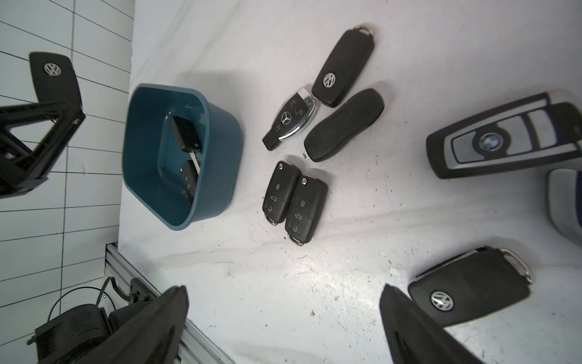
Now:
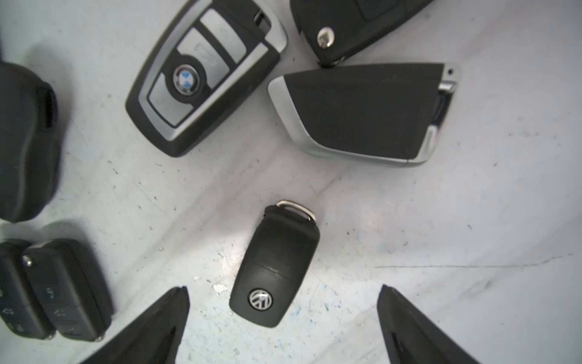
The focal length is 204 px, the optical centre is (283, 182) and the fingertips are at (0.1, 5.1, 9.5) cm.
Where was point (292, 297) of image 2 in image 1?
[469, 320]
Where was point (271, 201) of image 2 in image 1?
[488, 243]
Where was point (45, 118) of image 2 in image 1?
[371, 121]
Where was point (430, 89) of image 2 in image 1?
out of view
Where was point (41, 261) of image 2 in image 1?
[311, 186]
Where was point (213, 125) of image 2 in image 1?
[484, 173]
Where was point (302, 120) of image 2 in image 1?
[576, 209]
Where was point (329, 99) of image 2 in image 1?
out of view
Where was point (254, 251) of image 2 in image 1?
[460, 266]
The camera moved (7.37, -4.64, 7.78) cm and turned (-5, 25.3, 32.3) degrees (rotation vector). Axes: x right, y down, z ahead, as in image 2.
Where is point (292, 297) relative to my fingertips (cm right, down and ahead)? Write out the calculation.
Match in image 1: (469, 320)
Lens distortion: small
Without the rotation = (469, 320) rotated by (5, -25.3, -32.3) degrees = (371, 200)
Parallax in y = 200 − 297 = -97 px
Pixels from centre = 200 − 182 = 18 px
Depth = (focal length × move down − pixels from centre × move ahead) ÷ parallax = (204 × (-4.64) − 18 × 7.78) ÷ (-97) = (-946.56 − 140.04) ÷ (-97) = -1086.6 ÷ (-97) = 11.2 cm
Right of the camera ≈ 0.6 cm
Down from the camera ≈ 5.9 cm
From the fingertips = (right, down, depth) − fingertips = (0.6, 5.9, 11.2) − (0.1, 5.1, 9.5) = (0.5, 0.8, 1.7) cm
Would the fingertips close on that exact spot? maybe
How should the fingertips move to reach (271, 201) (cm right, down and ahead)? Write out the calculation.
Match in image 1: (488, 243)
Lens distortion: small
Without the rotation = (488, 243) rotated by (5, -25.3, -32.3) degrees = (356, 145)
Parallax in x = 356 − 271 = 85 px
Pixels from centre = 356 − 283 = 73 px
Depth = (focal length × move right − pixels from centre × move ahead) ÷ parallax = (204 × 7.37 − 73 × 7.78) ÷ 85 = (1503.48 − 567.94) ÷ 85 = 935.54 ÷ 85 = 11.0 cm
Right of the camera = (x − centre x) × depth ÷ focal length = (271 − 283) × 11.0 ÷ 204 = -0.6 cm
Down from the camera = (y − centre y) × depth ÷ focal length = (201 − 182) × 11.0 ÷ 204 = 1.0 cm
From the fingertips = (right, down, depth) − fingertips = (-0.6, 1.0, 11.0) − (0.1, 5.1, 9.5) = (-0.7, -4.1, 1.5) cm
Would the fingertips close on that exact spot? no
